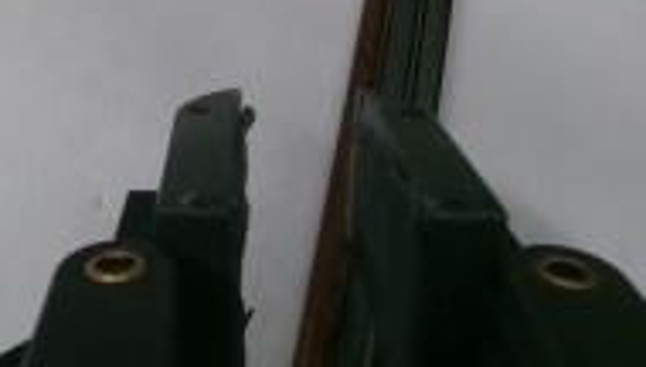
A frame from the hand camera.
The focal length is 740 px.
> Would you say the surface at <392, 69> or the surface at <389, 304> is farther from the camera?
surface at <392, 69>
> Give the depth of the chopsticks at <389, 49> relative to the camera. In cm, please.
15.6
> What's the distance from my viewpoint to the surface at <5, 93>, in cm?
14.4
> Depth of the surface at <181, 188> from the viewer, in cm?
7.6
